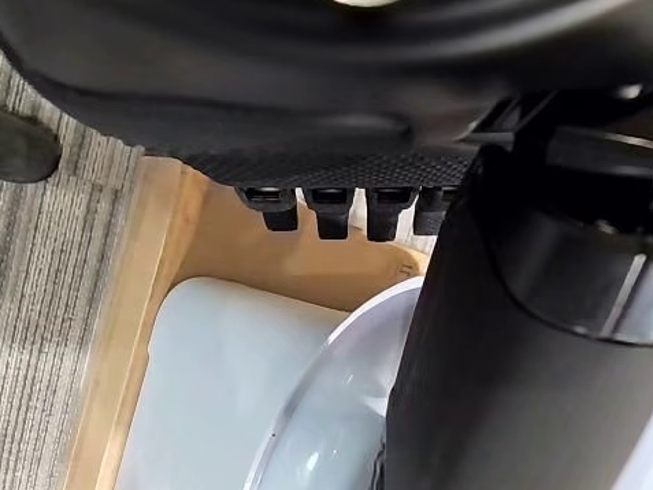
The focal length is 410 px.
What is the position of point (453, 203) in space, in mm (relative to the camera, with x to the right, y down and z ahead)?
(23, -7, 72)

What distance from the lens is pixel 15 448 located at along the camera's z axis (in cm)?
49.7

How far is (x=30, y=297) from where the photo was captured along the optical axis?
481mm

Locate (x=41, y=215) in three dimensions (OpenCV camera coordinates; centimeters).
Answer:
(-30.0, -2.9, 47.2)

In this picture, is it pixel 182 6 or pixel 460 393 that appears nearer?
pixel 182 6

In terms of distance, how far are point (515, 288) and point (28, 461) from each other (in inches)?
25.05

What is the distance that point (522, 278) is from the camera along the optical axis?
2.34 inches

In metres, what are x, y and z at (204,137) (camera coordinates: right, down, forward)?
(-0.018, -0.016, 0.067)

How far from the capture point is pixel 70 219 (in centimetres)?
48.4

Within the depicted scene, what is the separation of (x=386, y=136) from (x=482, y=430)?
0.175 ft

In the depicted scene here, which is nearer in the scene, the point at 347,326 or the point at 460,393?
the point at 460,393

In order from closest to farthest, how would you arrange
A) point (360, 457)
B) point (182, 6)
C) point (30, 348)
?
point (182, 6), point (360, 457), point (30, 348)

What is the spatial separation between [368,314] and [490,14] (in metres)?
0.118

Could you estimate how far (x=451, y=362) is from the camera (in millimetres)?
72

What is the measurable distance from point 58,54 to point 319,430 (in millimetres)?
131

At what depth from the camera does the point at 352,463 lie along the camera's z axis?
138 mm

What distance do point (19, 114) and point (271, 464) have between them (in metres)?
0.469

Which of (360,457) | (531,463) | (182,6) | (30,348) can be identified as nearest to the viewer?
(182,6)

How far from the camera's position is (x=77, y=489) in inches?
18.23

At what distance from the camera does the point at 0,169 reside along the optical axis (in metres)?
0.442

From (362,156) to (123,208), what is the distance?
48.4 cm

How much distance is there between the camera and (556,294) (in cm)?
5.7

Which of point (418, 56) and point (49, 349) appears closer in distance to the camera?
point (418, 56)
